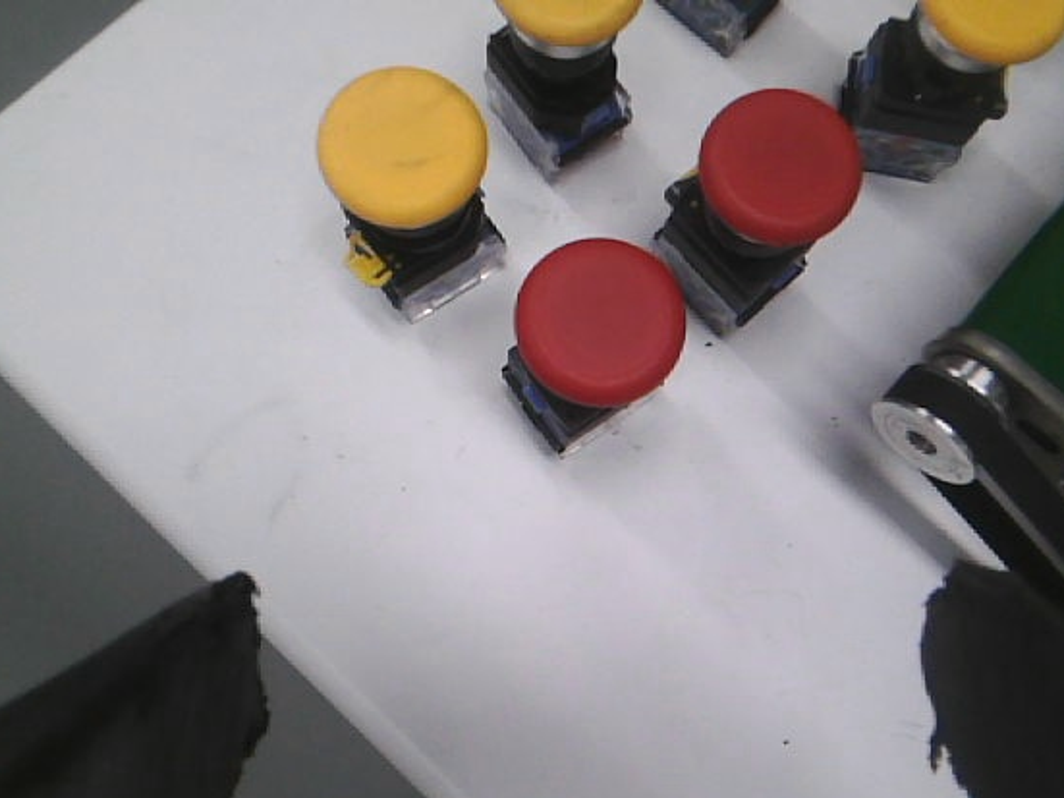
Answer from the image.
Which edge of the image, right or left, should be trimmed inward to remove the red button seen at 599,310 while keeping the yellow button seen at 400,134?
Options: left | right
right
Pushing the red button seen at 599,310 in a straight line until it touches the yellow button seen at 400,134: which way does the red button seen at 599,310 travel in the camera's view, left or right?
Options: right | left
left
If you crop this photo from the top edge downward, is the yellow button seen at 400,134 the last of the two to be cut away, compared with the red button seen at 599,310?
Options: no | yes
no
